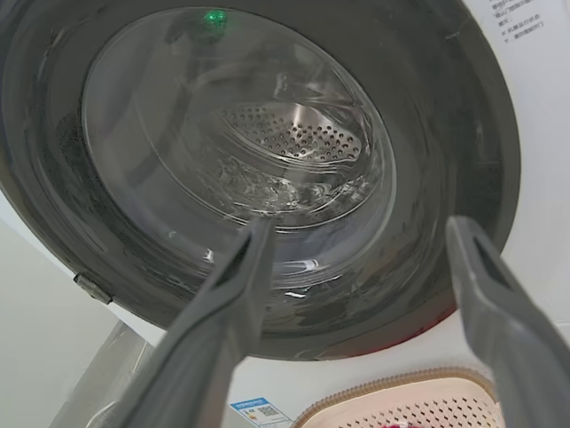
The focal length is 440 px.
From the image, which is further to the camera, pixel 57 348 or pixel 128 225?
pixel 57 348

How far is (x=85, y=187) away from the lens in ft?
1.575

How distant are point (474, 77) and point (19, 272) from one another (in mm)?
1308

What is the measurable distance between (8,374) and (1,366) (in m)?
0.027

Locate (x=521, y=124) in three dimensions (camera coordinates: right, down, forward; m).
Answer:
(0.193, -0.074, 0.334)

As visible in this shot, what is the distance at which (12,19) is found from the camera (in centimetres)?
36.2

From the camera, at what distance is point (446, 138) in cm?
31.9

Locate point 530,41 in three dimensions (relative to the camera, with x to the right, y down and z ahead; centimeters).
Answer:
(17.9, -12.8, 29.5)

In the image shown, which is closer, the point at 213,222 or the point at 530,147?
the point at 530,147

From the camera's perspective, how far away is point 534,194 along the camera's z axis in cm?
36.8

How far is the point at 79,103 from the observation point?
423 mm

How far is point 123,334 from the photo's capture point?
1466 millimetres

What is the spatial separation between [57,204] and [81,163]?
0.057m

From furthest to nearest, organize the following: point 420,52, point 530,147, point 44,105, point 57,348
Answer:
point 57,348 → point 44,105 → point 530,147 → point 420,52

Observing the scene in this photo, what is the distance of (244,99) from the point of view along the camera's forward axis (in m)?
0.434

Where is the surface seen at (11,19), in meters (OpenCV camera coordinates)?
(-0.208, -0.149, 0.362)

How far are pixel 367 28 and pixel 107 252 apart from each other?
37.4 centimetres

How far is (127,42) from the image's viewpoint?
0.381 m

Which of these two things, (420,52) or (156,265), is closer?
(420,52)

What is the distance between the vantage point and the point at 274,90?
41.5cm

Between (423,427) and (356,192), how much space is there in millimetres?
356

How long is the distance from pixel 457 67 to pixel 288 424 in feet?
2.101

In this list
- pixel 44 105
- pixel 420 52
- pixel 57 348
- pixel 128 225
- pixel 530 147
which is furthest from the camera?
pixel 57 348
